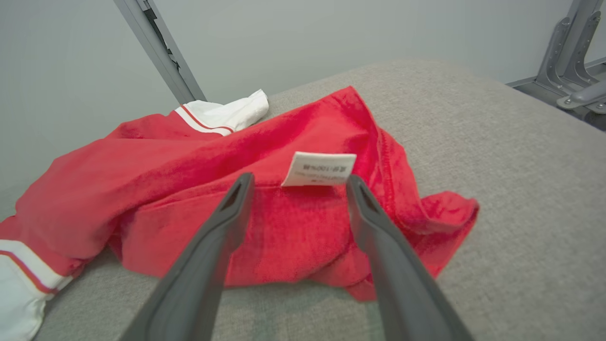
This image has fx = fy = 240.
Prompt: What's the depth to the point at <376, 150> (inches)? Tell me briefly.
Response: From the viewpoint of this photo, the point at <376, 150> is 5.5 inches away.

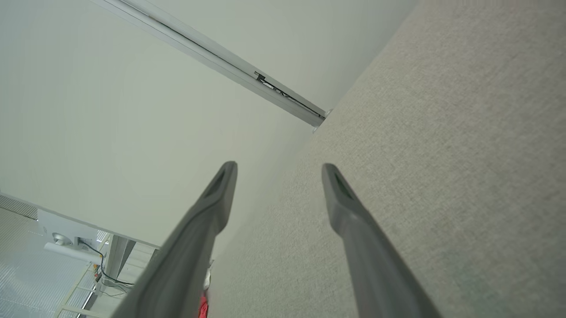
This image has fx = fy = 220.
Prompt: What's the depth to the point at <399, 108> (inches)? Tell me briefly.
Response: From the viewpoint of this photo, the point at <399, 108> is 9.6 inches away.

